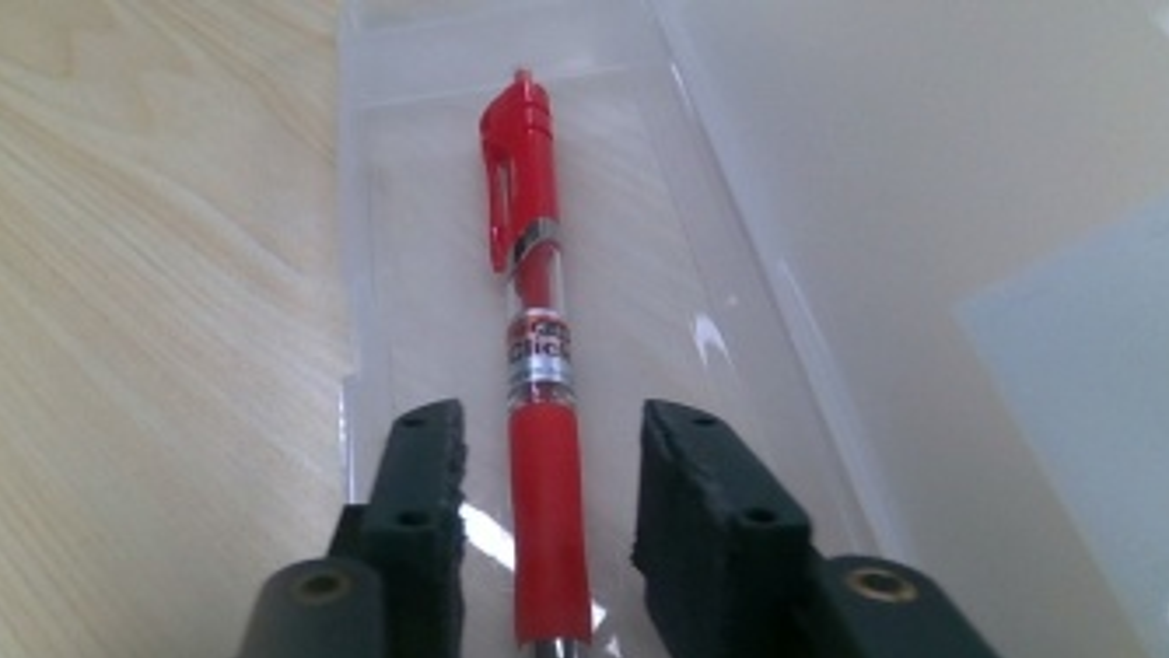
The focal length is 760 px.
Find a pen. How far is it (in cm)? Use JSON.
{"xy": [551, 586], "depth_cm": 11.2}
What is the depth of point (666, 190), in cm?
16.7
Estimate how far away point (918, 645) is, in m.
0.062
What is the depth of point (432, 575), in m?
0.075
